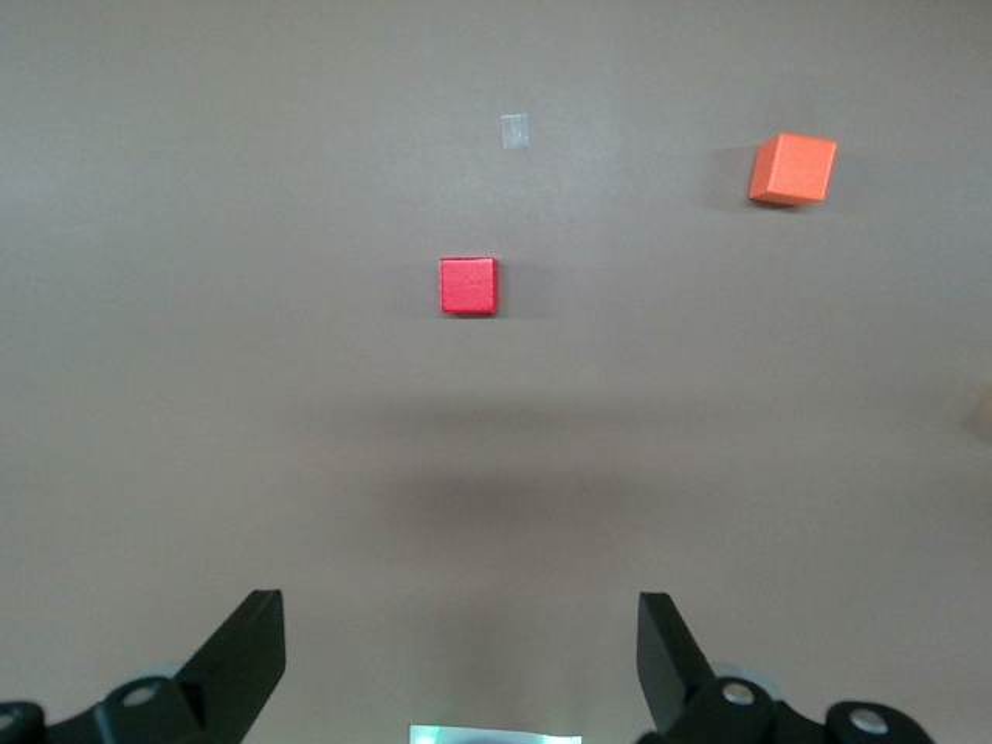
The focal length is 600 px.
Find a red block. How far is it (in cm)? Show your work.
Location: (470, 282)
Opposite edges: (440, 285), (496, 285)
Apparent size = 496 - 440 = 56 px
True size: about 5.0 cm
Distance from the camera = focal length * true size / apparent size = 600 * 5.0 / 56 = 53.6 cm
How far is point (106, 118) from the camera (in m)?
0.569
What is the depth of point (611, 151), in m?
0.553
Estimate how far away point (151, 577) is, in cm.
66.1
